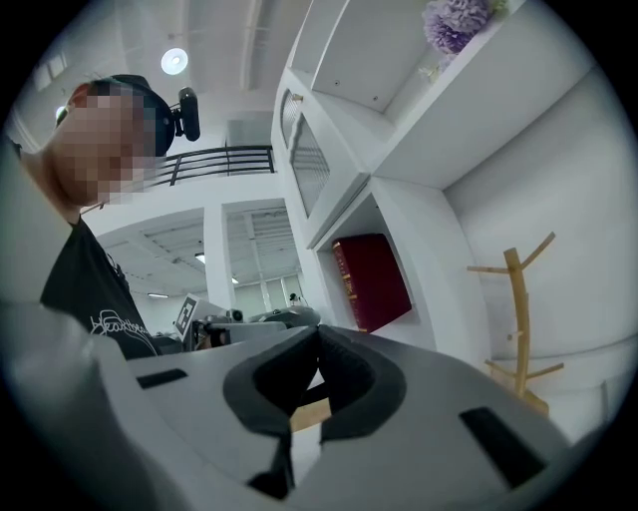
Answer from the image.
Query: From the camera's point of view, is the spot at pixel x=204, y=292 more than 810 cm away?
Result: no
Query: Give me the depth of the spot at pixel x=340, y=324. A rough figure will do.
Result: 38 cm, roughly.
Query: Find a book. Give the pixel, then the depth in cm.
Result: x=371, y=279, 34 cm
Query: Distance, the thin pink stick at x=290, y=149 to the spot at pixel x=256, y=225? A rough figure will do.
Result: I can't spot any thin pink stick.
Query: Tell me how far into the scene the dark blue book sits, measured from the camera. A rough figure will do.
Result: I can't find the dark blue book in this picture.
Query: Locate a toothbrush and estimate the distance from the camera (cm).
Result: I can't answer that: there isn't a toothbrush in the photo.
